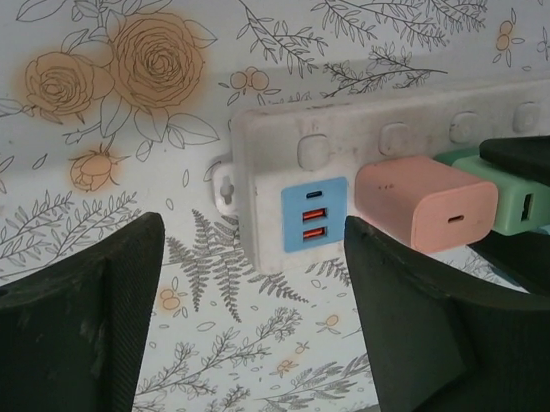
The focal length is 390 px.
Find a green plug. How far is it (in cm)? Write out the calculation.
Location: (529, 206)
Endpoints: (494, 229), (516, 177)
Span in pixels = √((516 − 494)² + (229 − 177)²) = 56 px
True span ≈ 2.4 cm
Depth = focal length × true span / span in pixels = 390 × 2.4 / 56 = 16.7 cm
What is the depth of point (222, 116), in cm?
18.9
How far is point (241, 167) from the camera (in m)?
0.17
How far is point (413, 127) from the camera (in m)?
0.19
